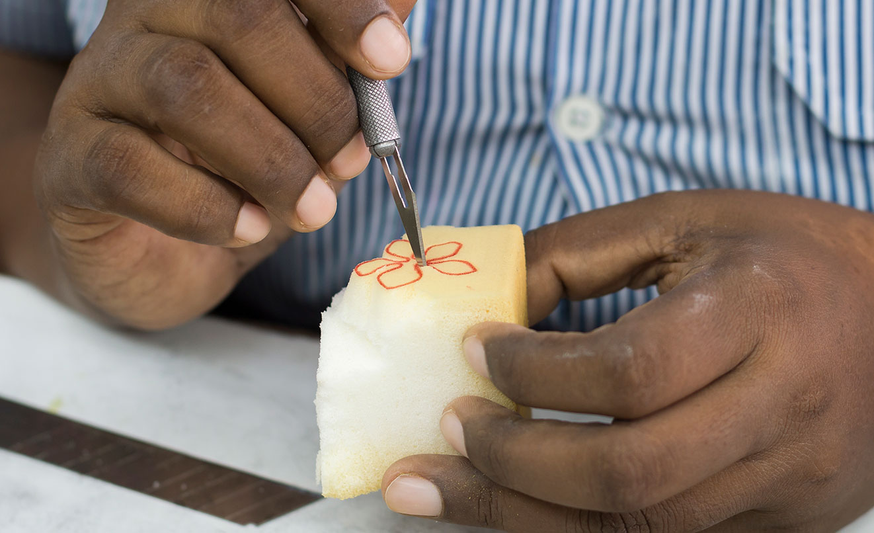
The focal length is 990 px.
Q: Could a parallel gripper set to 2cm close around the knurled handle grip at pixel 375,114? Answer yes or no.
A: Yes.
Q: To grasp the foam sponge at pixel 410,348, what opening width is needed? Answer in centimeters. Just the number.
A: 4.8
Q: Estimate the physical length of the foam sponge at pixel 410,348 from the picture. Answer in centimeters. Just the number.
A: 7.3
